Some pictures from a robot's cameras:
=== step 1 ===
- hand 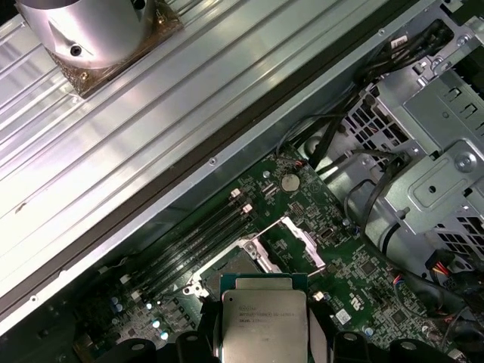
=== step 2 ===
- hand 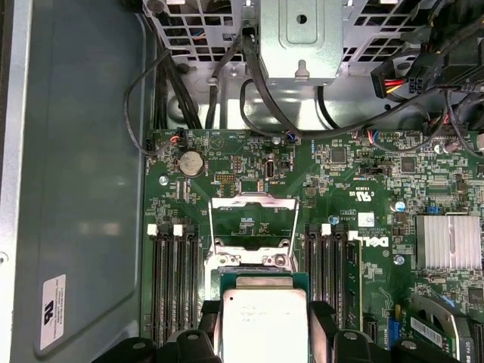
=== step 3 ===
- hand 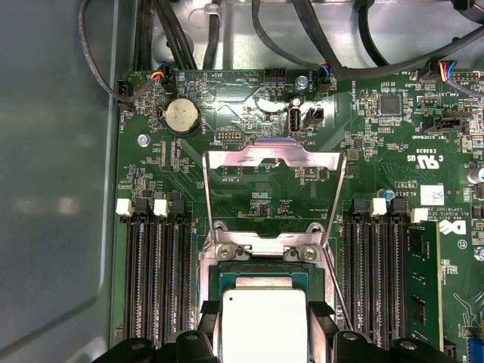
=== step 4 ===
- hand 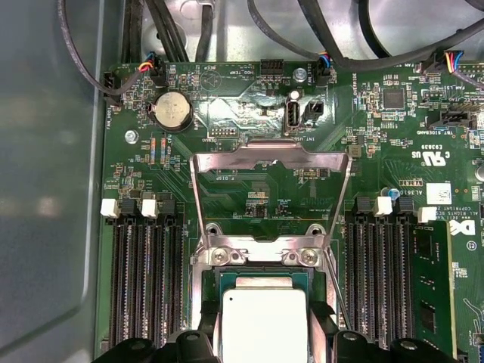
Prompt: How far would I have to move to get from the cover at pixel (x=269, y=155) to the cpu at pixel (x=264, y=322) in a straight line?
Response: About 0.082 meters

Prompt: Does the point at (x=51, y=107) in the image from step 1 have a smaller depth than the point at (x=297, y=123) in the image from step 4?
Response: No

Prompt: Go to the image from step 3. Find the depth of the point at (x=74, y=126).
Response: About 0.143 meters

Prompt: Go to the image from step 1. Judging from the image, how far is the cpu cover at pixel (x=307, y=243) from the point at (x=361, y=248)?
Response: About 0.082 meters

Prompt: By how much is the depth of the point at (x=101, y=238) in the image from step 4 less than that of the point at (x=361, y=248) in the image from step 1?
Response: 0.160 meters

